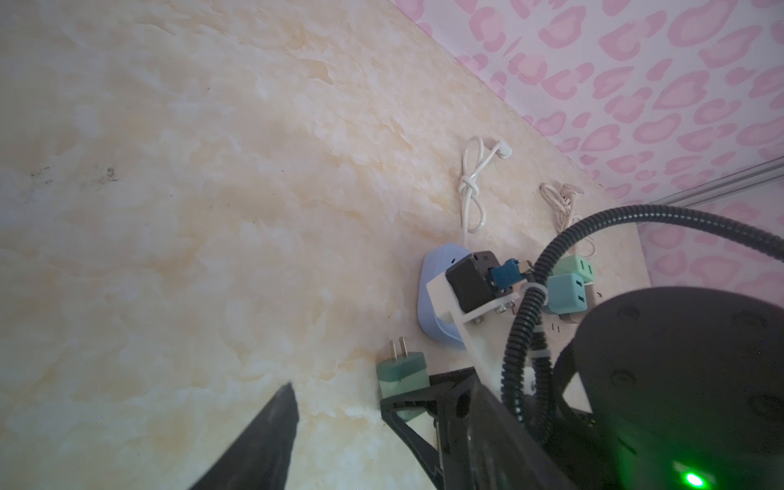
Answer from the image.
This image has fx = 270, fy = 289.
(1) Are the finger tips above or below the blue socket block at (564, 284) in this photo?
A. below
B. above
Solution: A.
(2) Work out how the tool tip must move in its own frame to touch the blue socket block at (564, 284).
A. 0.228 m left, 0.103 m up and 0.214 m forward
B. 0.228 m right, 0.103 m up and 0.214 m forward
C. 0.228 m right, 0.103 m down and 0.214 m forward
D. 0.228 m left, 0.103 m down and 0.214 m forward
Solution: C.
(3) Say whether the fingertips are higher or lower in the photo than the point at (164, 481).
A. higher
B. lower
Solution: A.
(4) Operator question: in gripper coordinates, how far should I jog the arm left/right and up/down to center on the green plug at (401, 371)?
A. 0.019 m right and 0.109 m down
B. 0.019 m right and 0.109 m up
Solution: A.
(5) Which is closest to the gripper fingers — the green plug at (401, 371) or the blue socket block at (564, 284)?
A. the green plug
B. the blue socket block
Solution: A.
